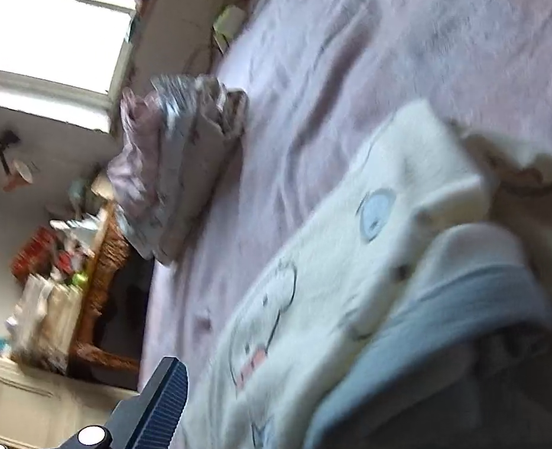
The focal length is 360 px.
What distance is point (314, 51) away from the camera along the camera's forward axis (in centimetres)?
32.4

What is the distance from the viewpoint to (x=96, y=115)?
1.474m

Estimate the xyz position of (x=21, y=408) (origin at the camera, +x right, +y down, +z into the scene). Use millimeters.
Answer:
(-871, 583, 888)

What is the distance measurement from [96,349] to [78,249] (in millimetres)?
462

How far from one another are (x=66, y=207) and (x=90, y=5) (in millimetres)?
1047

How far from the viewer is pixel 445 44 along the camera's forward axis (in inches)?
5.92

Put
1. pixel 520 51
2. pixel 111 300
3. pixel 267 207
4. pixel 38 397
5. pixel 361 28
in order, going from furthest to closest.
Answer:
pixel 111 300 > pixel 38 397 > pixel 267 207 > pixel 361 28 > pixel 520 51

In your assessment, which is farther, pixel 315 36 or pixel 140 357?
pixel 140 357

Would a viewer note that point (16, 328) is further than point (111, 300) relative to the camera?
No

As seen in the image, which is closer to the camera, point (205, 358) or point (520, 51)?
point (520, 51)

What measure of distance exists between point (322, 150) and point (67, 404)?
1.237 metres

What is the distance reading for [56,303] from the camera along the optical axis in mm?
1110

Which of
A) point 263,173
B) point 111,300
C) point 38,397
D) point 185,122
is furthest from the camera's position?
point 111,300

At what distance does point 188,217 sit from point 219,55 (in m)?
0.801

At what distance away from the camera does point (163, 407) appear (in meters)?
0.088

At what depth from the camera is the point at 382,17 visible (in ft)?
0.722

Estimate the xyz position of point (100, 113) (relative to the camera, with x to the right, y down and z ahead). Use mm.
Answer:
(-802, -533, 1493)

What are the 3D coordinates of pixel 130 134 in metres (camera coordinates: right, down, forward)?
(-0.210, -0.135, 0.491)

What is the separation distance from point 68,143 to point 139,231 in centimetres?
120.6

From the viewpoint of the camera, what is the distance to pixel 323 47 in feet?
0.988

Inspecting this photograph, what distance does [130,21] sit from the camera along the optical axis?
3.822ft

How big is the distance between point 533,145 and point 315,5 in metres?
0.372

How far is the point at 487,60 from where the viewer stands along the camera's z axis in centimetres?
12.1
